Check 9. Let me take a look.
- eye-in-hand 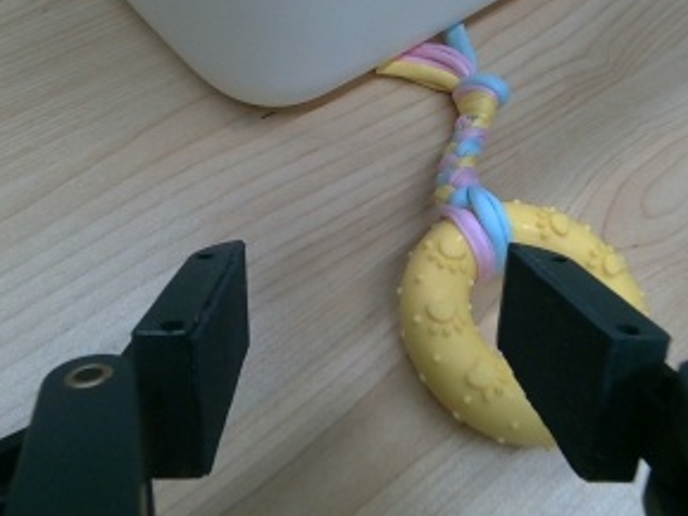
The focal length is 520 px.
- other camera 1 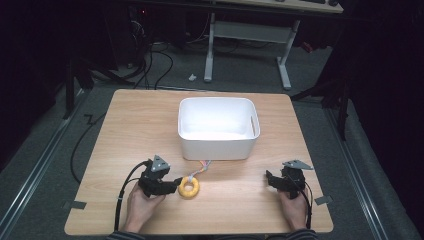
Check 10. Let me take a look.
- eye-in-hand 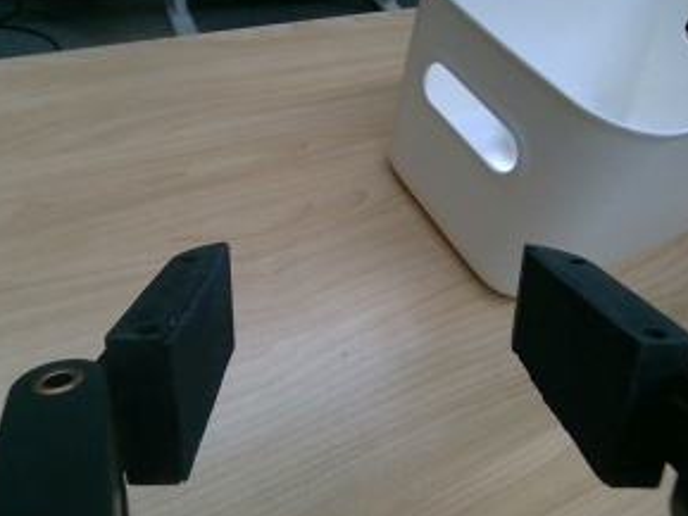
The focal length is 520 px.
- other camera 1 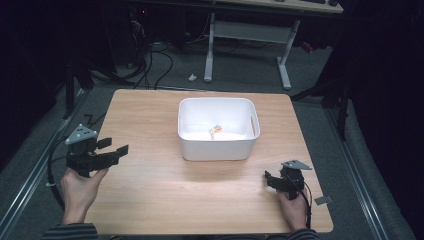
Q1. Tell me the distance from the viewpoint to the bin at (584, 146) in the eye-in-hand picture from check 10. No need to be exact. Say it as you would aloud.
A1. Two hundred thirty-four millimetres

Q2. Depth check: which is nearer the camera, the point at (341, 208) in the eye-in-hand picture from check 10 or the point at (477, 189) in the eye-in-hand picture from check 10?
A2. The point at (477, 189) in the eye-in-hand picture from check 10

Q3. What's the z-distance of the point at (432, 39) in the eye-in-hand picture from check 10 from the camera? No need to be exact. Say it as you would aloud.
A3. Two hundred ninety-six millimetres

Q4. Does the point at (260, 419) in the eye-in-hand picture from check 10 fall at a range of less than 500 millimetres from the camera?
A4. Yes

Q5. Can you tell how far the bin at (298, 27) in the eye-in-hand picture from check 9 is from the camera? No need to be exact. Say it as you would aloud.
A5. One hundred forty-four millimetres

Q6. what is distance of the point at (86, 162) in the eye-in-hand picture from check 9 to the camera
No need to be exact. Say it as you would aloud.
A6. One hundred sixty-seven millimetres

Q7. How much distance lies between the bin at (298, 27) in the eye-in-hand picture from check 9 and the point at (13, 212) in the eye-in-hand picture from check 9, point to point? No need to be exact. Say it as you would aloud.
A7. One hundred five millimetres

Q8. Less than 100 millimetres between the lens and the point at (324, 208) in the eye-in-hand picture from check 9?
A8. No

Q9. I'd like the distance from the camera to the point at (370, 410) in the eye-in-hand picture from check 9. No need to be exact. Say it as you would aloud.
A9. One hundred forty-three millimetres

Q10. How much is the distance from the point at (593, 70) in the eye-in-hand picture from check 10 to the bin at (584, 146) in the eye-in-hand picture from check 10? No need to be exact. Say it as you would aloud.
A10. Two hundred eighty-five millimetres

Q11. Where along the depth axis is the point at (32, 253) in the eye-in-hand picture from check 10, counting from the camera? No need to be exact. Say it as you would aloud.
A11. Three hundred fourteen millimetres

